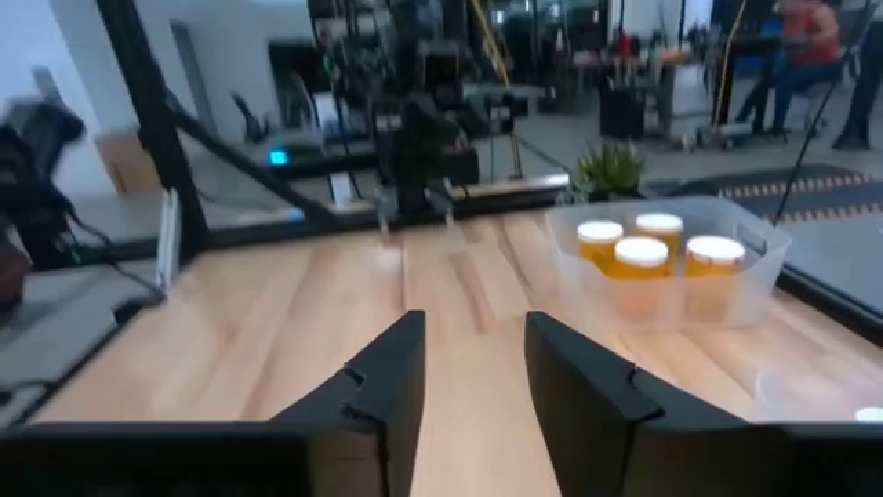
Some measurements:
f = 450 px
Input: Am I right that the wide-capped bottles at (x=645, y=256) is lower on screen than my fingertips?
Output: Nope.
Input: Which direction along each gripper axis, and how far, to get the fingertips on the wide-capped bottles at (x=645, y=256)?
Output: Right by 171 mm; down by 88 mm; forward by 269 mm.
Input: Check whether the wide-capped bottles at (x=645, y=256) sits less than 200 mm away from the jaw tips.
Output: Nope.
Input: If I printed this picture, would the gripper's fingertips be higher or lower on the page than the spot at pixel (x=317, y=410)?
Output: Higher.
